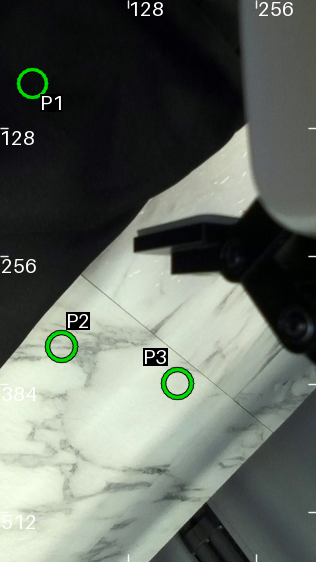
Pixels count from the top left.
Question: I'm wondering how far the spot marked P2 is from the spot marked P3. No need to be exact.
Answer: 13 cm

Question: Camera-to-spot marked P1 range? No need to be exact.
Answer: 15 cm

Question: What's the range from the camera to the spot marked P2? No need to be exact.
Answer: 25 cm

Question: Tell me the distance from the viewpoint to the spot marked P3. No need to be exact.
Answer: 35 cm

